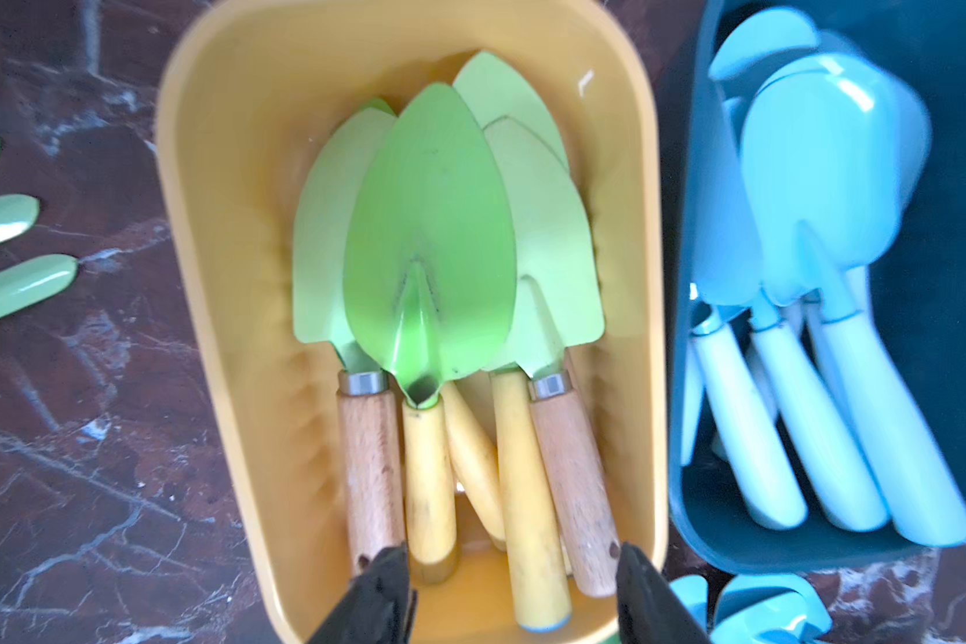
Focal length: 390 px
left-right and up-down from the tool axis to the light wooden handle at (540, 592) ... Right 13 mm and down 72 mm
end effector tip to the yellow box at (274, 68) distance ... 177 mm
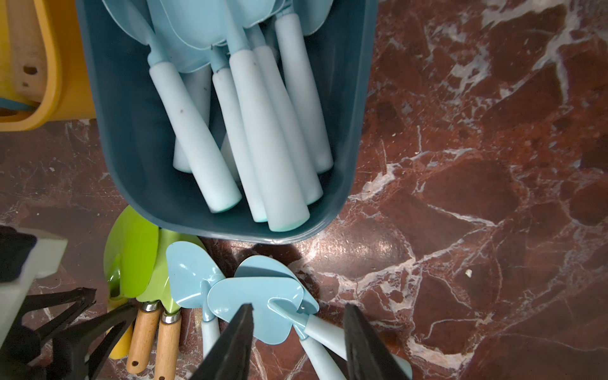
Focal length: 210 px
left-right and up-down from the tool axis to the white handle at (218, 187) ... Left 60 mm and up 20 mm
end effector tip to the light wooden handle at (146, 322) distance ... 244 mm
